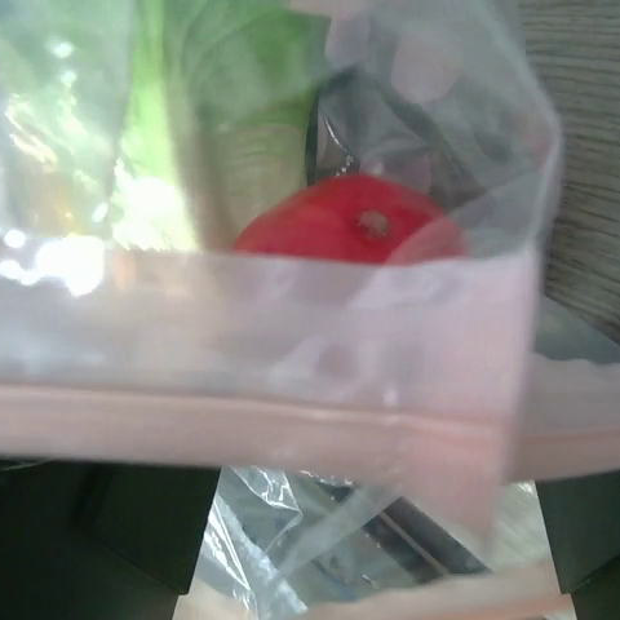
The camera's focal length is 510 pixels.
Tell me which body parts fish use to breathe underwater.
Fish use their gills to breathe underwater.
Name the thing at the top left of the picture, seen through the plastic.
A leafy green vegetable
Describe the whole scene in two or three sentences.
Translucent plastic bags fill most of the view, with a green and white leafy vegetable and a rounded red object behind the plastic. A grey wood-grain surface is visible on the right. Dark gripper parts show in the two lower corners.
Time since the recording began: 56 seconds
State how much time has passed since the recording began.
56 seconds have passed since the recording began.
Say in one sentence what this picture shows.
It shows a close view of clear plastic bags, with a leafy green vegetable and a round red item seen through the plastic, between dark gripper parts.
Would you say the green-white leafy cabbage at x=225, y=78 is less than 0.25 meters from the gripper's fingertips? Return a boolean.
true
